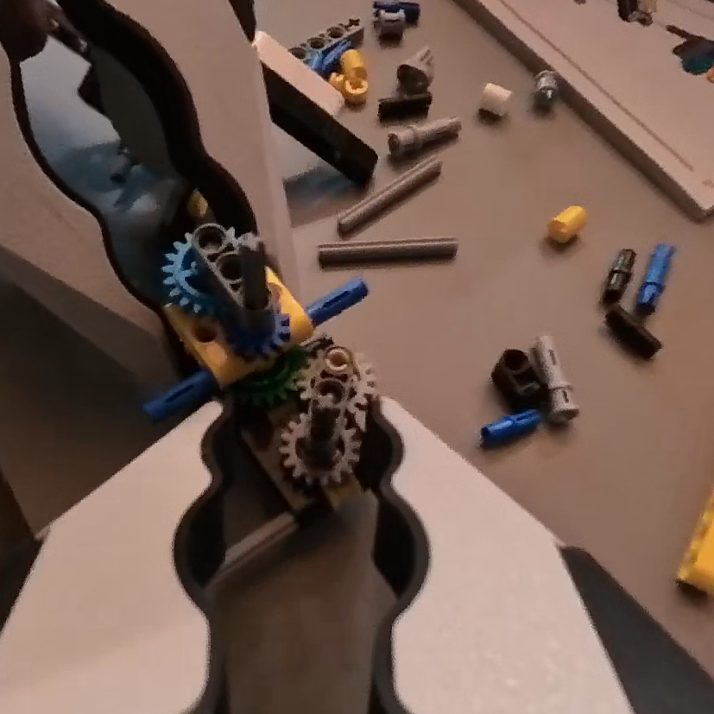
I want to know how far the point at 98,42 is from the camera.
[a] 15 cm [b] 4 cm [c] 8 cm [d] 30 cm
=> [a] 15 cm
From the point at 98,42, how far is the point at 259,168?
[a] 12 cm [b] 4 cm [c] 7 cm
=> [b] 4 cm
If you measured from the camera, would the point at 12,59 or the point at 621,634 be closer?
[a] the point at 12,59 [b] the point at 621,634
=> [b] the point at 621,634
Estimate how far from the lens the point at 259,168 is.
[a] 16 cm [b] 24 cm
=> [a] 16 cm
